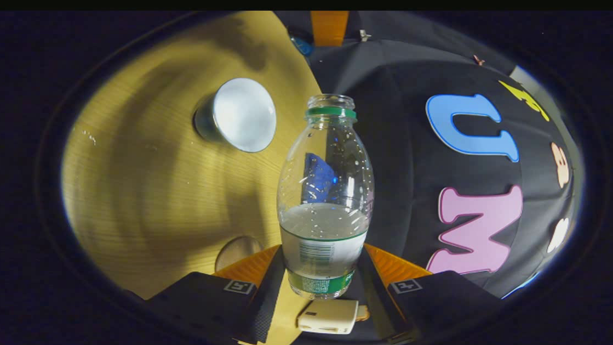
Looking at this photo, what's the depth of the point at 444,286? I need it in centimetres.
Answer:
5.2 cm
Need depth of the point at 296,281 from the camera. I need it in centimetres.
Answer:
11.7 cm
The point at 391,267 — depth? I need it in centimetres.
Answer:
9.1 cm
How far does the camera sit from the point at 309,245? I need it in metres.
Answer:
0.102 m
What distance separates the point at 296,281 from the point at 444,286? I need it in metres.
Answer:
0.107 m
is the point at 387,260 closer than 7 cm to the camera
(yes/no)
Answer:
no
